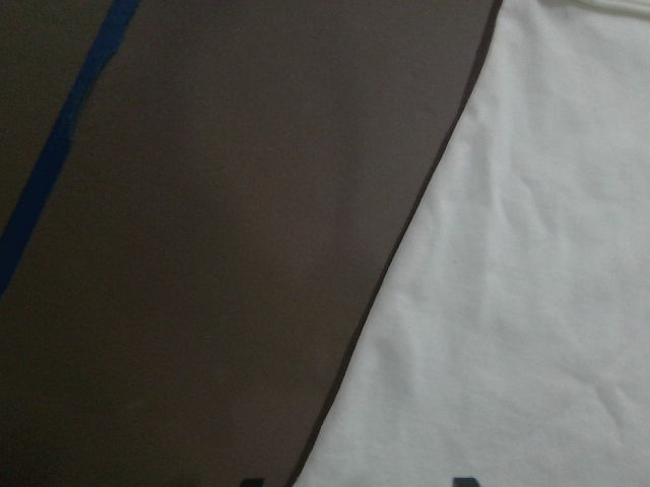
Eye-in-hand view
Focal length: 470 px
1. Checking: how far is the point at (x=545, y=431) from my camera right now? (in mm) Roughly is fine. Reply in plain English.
It's about 188 mm away.
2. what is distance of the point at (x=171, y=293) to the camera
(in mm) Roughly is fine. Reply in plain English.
It's 180 mm away.
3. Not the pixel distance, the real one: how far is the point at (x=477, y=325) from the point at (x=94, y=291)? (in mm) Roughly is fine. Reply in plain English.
Roughly 149 mm.
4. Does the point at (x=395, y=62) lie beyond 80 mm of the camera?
yes
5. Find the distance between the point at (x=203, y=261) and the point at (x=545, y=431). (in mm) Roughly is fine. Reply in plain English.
Approximately 151 mm.
